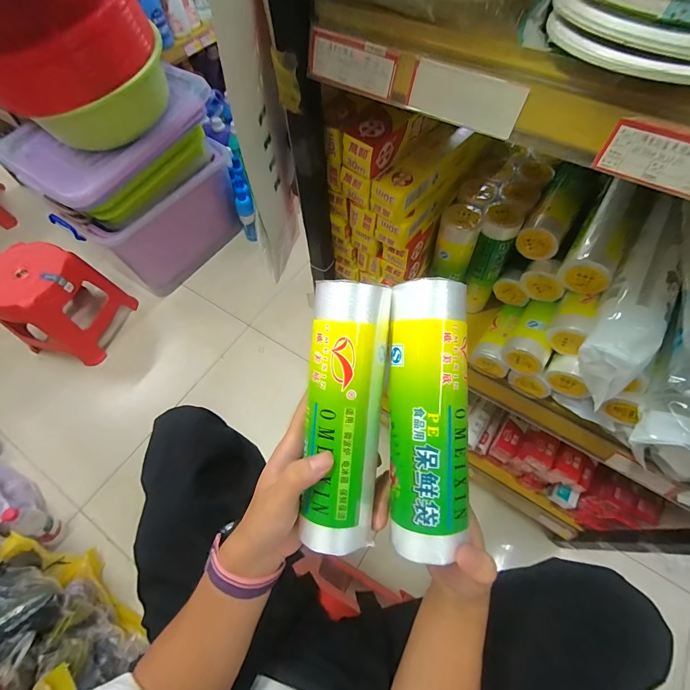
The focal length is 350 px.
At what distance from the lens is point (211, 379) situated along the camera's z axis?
1315mm

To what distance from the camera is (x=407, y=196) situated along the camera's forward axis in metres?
0.441

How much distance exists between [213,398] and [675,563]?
4.989 feet

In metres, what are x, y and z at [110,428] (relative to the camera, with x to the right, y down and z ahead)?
(-0.888, 0.317, 1.321)

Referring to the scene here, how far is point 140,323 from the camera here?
1.440 m

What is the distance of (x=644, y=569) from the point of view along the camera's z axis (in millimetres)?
995

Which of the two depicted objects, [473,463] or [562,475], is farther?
[473,463]

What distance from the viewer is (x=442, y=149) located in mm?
460

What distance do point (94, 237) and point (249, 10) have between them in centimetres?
119.5

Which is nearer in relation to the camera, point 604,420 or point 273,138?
point 273,138

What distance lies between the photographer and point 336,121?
435mm

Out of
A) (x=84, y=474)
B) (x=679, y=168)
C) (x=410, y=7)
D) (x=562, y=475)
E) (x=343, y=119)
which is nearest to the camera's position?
(x=679, y=168)

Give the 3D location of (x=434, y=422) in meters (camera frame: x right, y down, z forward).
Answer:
(0.063, 0.055, 0.244)

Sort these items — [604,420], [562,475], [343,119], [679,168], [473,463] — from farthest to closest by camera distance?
[473,463] → [562,475] → [604,420] → [343,119] → [679,168]

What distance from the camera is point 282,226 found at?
0.542 metres

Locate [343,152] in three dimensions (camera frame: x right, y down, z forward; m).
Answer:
(-0.002, -0.239, 0.433)

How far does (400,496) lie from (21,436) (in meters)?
1.516

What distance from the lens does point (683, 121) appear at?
23.9 centimetres

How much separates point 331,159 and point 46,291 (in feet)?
3.745

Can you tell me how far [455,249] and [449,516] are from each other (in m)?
0.397

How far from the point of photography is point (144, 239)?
130.9 cm

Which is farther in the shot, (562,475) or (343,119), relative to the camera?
(562,475)

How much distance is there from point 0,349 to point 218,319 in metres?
0.758
